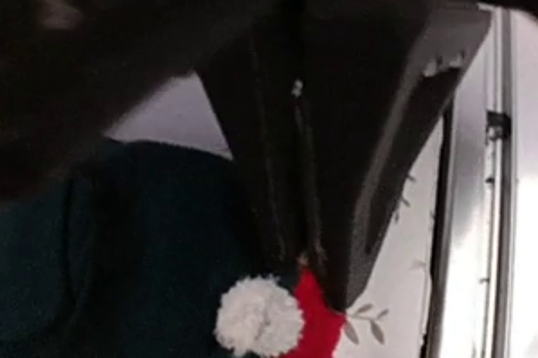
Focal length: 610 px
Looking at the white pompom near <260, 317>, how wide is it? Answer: ~0.7 inches
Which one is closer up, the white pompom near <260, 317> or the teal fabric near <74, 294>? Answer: the white pompom
